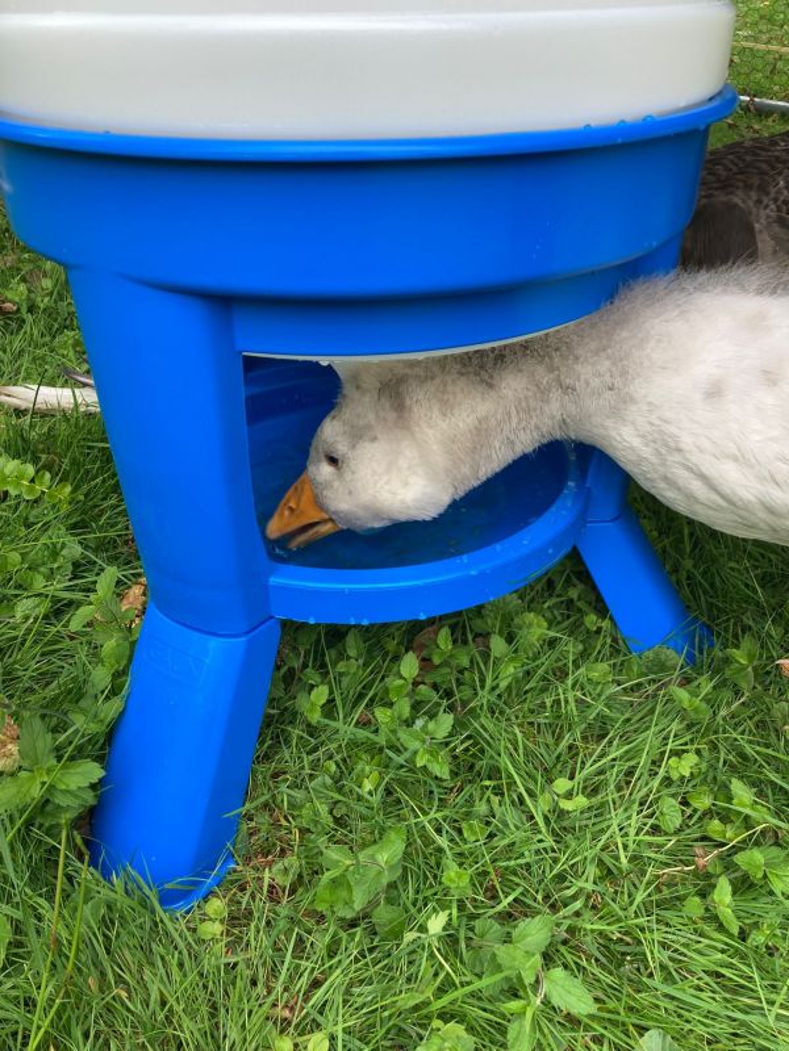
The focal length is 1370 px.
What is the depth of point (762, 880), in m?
0.693
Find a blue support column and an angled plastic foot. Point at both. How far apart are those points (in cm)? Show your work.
Blue support column: pixel (187, 581), depth ~ 69.0 cm
Angled plastic foot: pixel (182, 756), depth ~ 70.2 cm
Gap in the image plane ~ 9.0 cm
Depth gap = 70.2 - 69.0 = 1.2 cm
Straight-line distance = sqrt(gap in the image plane**2 + depth gap**2) = sqrt(9.0**2 + 1.2**2) = 9.1 cm
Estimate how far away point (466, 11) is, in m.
0.539
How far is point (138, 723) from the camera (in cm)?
71.7
